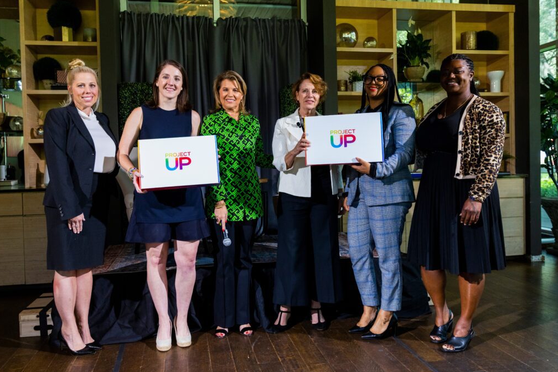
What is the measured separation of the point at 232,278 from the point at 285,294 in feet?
1.09

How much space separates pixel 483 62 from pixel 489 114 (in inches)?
133

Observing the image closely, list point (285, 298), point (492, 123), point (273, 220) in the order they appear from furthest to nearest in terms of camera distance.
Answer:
point (273, 220) → point (285, 298) → point (492, 123)

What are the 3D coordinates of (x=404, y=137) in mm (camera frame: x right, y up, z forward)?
(662, 259, 2558)

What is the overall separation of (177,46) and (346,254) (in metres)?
2.52

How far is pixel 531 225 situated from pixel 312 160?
3.25 meters

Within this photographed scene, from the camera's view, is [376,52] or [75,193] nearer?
[75,193]

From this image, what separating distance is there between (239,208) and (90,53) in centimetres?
276

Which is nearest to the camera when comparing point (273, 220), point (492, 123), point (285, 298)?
point (492, 123)

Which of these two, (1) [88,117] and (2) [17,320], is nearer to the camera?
(1) [88,117]

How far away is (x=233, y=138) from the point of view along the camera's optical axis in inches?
104

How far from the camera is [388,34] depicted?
4834mm

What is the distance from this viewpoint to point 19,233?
3962mm

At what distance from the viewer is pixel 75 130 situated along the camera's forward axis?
2423mm

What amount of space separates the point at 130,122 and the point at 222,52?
87.2 inches

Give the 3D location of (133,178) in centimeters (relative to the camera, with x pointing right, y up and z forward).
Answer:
(-72, 4, 241)

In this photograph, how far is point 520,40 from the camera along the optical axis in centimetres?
482

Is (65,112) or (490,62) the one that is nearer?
(65,112)

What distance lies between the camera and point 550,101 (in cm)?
485

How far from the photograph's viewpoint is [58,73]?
4.30 metres

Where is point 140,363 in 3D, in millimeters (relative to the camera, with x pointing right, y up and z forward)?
(-697, -898, 2440)

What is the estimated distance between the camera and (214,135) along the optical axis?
242cm

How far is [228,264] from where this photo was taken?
8.83ft
